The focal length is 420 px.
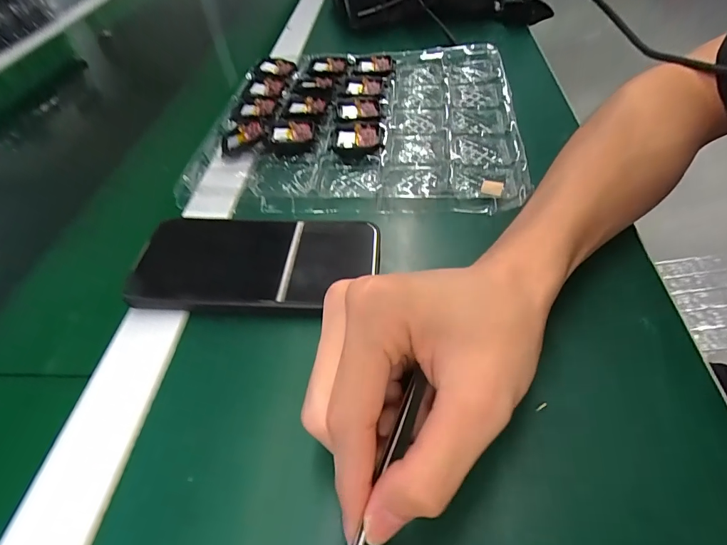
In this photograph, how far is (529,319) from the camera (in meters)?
0.18

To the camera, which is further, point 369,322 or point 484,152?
point 484,152

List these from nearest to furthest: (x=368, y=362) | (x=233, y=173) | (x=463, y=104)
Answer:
(x=368, y=362) < (x=233, y=173) < (x=463, y=104)

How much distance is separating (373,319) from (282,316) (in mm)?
113

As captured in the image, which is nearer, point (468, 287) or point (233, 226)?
point (468, 287)

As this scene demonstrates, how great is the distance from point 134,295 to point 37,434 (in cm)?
142.3

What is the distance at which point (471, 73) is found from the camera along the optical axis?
0.45 metres

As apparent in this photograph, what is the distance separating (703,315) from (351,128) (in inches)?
44.04

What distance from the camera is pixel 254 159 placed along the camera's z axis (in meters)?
0.37

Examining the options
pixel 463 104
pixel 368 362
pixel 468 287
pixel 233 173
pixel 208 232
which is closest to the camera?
pixel 368 362

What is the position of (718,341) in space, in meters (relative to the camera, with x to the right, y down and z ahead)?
(0.859, 0.166, 1.003)

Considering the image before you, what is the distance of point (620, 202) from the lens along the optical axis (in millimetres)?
253

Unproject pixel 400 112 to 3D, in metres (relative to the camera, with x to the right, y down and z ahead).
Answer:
(0.037, -0.161, 0.418)

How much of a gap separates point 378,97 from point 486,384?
0.34 metres

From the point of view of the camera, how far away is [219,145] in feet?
1.26

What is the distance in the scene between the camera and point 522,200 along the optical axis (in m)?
0.31

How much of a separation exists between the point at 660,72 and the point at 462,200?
0.18 meters

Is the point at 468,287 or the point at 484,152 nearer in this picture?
the point at 468,287

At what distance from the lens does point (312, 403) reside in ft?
0.56

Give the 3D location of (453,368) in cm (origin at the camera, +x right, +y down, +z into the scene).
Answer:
(3.5, 3.8, 16.3)

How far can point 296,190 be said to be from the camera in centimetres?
33.9

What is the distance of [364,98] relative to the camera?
413 millimetres

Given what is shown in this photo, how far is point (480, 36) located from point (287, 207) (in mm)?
472
